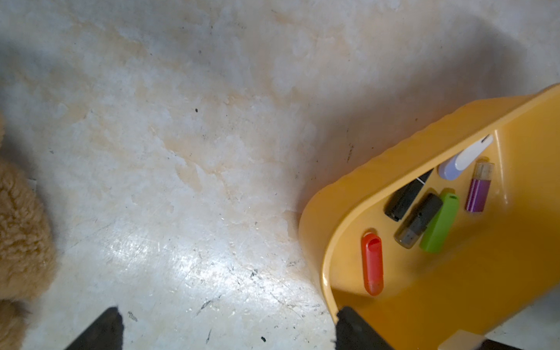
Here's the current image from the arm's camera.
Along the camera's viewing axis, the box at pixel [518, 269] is 26.4 cm out.
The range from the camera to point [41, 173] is 17.5 cm.
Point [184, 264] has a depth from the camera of 22.2 cm.
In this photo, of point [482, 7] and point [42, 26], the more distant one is point [482, 7].
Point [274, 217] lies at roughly 24.2 cm from the camera.
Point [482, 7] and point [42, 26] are 37.6 cm apart.
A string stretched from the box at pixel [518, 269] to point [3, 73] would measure 44.1 cm.
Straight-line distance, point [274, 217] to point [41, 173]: 19.5 cm.
